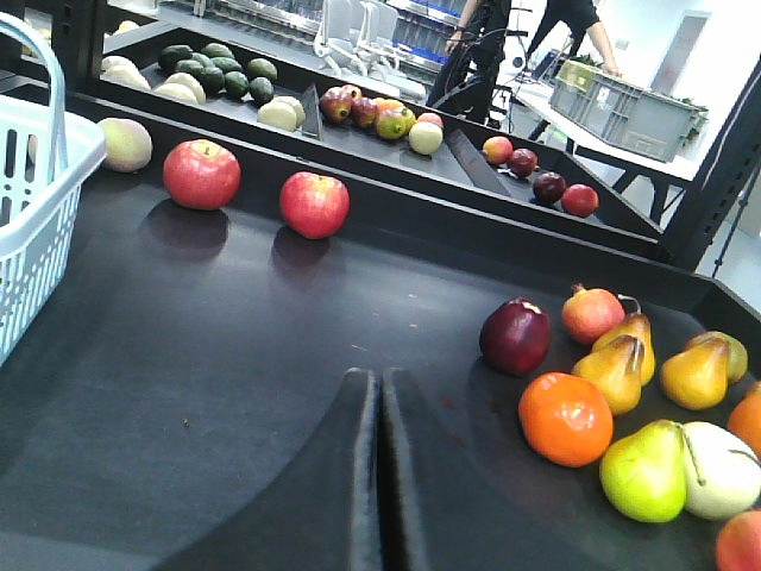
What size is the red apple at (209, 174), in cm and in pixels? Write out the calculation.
Physical size ≈ 9.8 cm
Opposite edges: (163, 174), (240, 174)
Size in the image = 240 − 163 = 77 px
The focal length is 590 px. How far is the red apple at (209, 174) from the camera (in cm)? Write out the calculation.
Depth = focal length × physical size ÷ size in the image = 590 × 9.8 ÷ 77 = 75.1 cm
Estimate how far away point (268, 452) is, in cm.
46.4
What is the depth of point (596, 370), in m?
0.65
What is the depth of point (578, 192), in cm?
135.5
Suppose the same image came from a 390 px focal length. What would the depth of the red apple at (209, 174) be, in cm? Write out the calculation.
Depth = focal length × physical size ÷ size in the image = 390 × 9.8 ÷ 77 = 49.6 cm
